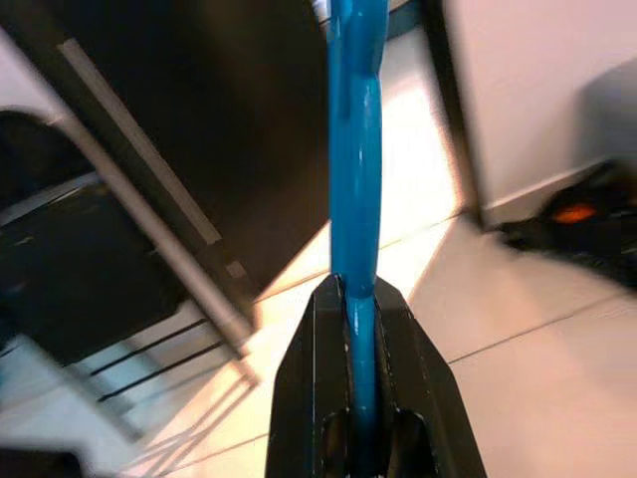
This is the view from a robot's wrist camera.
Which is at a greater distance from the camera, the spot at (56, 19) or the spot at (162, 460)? spot at (162, 460)
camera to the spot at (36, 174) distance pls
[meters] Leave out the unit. 0.866
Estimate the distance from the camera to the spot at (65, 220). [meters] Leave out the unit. 0.885
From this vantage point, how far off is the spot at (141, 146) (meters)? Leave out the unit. 1.002
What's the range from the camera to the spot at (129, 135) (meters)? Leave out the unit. 0.974
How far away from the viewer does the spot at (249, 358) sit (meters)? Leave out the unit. 1.117
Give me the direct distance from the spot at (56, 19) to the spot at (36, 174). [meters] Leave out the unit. 0.327
